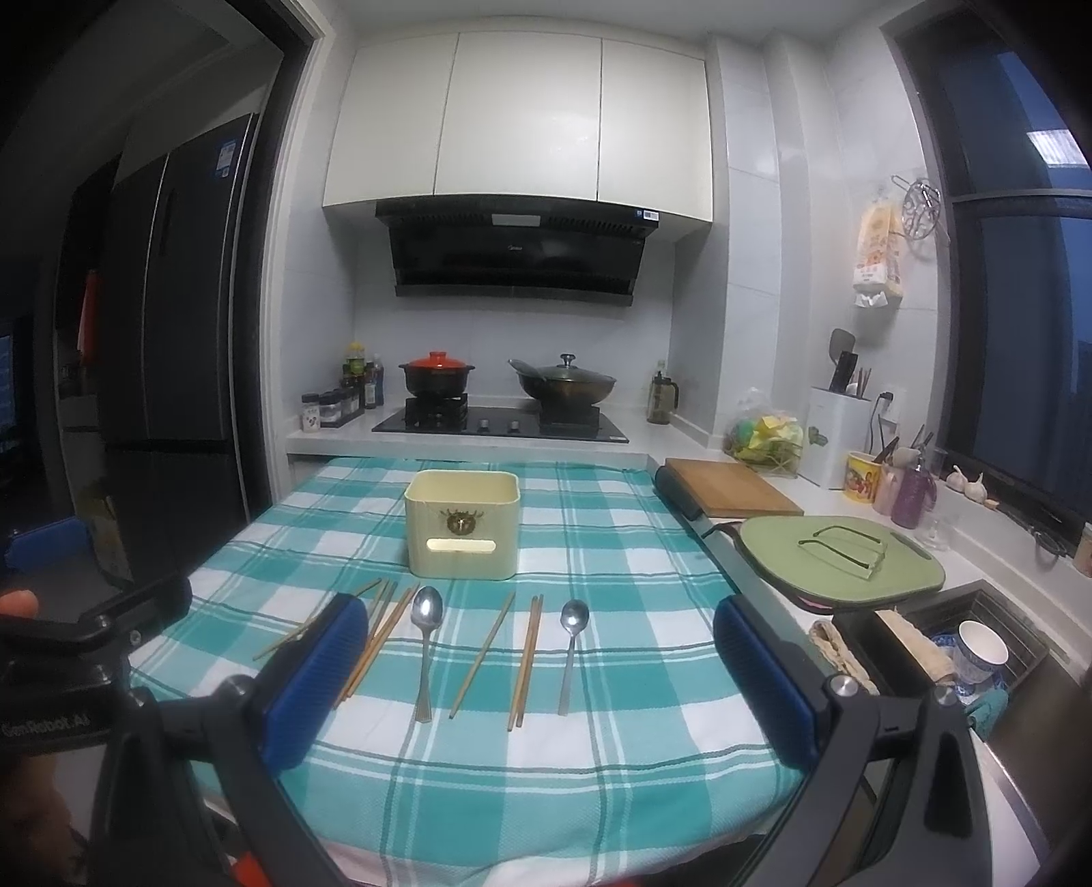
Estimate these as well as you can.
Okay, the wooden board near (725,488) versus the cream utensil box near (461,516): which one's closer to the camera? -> The cream utensil box
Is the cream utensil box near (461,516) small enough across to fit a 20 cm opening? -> Yes
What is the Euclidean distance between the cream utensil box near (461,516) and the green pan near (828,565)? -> 54.6 cm
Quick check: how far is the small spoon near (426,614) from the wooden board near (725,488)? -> 63.2 cm
